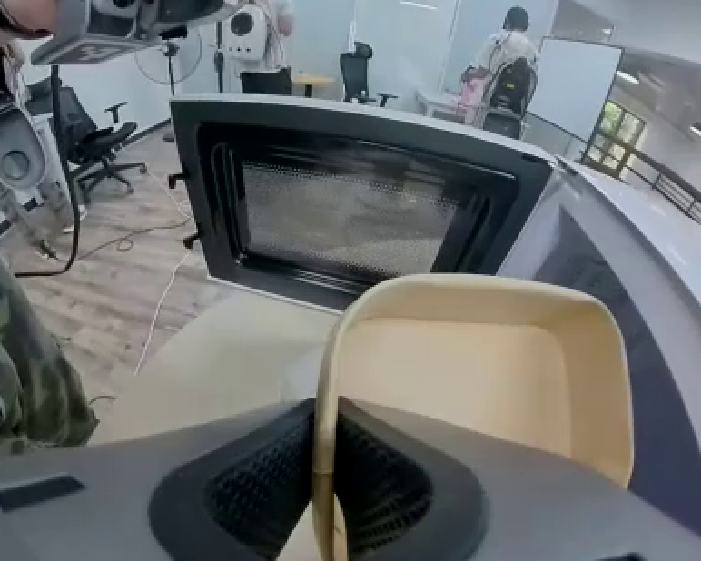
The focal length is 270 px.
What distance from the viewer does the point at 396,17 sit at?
7.865 ft

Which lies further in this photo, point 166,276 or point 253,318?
point 166,276

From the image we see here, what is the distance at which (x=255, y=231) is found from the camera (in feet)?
1.071

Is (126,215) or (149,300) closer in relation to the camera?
(149,300)

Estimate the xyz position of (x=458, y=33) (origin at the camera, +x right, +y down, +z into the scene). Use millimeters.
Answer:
(1302, -2833, 2425)

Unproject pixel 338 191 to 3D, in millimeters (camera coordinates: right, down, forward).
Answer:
(-11, -91, 272)

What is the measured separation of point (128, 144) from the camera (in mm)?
2673

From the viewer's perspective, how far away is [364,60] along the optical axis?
256.7cm

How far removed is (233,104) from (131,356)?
4.350 feet

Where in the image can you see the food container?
[483, 393]

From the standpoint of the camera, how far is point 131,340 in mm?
1085

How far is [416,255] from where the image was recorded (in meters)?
0.312

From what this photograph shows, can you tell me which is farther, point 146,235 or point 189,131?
point 146,235

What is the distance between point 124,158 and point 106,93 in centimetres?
84.6

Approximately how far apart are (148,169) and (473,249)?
311.2 centimetres

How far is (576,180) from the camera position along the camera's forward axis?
18.5 centimetres

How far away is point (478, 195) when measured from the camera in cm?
23.8

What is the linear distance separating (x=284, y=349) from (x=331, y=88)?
345.6 cm
